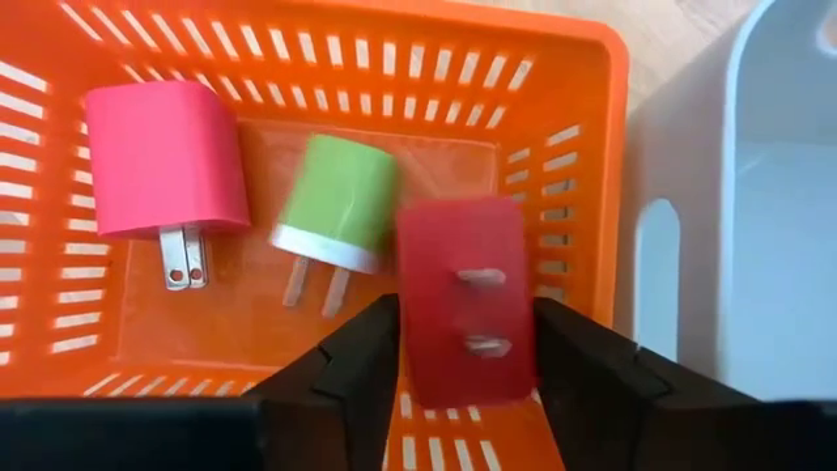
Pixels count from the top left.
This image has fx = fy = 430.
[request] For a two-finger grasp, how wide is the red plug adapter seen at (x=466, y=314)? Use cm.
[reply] 2.8 centimetres
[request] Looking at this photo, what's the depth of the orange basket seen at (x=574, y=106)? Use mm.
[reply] 108 millimetres
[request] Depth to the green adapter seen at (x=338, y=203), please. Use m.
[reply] 0.114 metres
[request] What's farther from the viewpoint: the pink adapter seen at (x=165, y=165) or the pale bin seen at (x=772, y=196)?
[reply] the pale bin
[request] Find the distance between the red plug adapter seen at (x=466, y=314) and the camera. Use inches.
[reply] 3.6 inches
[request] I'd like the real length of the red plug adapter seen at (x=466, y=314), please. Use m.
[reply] 0.044 metres
